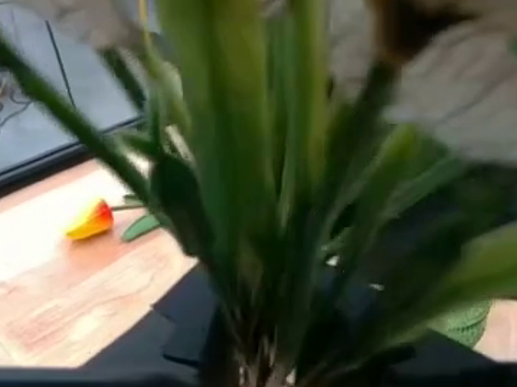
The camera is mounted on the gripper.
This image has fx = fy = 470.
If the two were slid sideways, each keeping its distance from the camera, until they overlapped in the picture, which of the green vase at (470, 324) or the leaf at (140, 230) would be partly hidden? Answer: The leaf.
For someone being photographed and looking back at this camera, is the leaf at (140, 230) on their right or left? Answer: Right.
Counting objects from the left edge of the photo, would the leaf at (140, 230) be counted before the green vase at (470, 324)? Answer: Yes.
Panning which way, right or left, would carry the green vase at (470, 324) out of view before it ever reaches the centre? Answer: Left.
